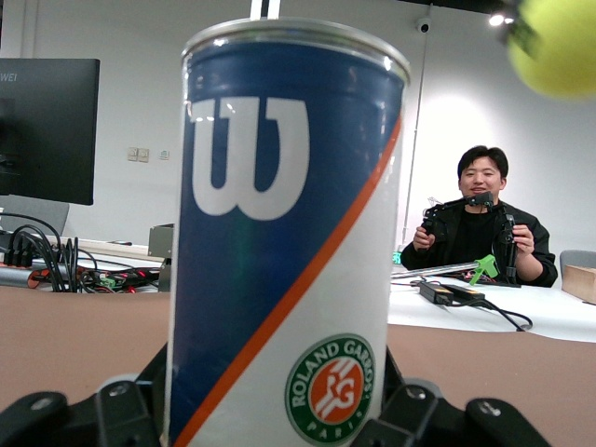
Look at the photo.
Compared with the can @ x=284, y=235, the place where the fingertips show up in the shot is lower.
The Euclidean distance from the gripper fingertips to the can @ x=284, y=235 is 0.095 metres.
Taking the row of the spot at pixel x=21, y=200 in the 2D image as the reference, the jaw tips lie below it.
